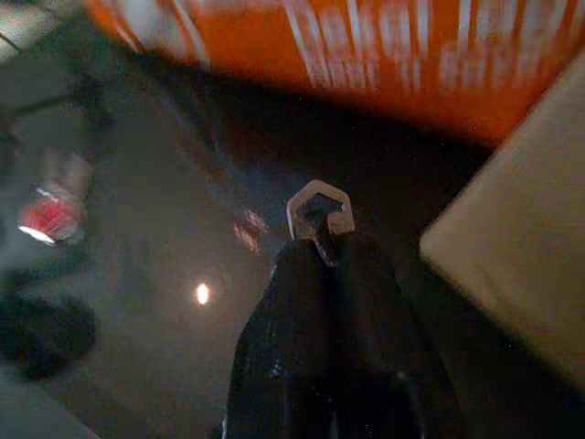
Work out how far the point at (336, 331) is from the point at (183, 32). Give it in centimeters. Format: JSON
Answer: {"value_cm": 16.9}
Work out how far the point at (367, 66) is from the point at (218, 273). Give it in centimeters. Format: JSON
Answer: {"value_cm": 10.1}
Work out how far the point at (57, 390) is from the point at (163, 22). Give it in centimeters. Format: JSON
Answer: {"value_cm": 16.5}
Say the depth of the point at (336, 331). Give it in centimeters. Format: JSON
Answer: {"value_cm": 6.6}
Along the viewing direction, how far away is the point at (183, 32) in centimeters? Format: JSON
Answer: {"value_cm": 18.0}
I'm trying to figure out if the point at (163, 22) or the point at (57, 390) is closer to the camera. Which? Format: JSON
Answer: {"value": "point at (57, 390)"}
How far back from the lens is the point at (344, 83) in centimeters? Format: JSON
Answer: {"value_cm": 15.9}
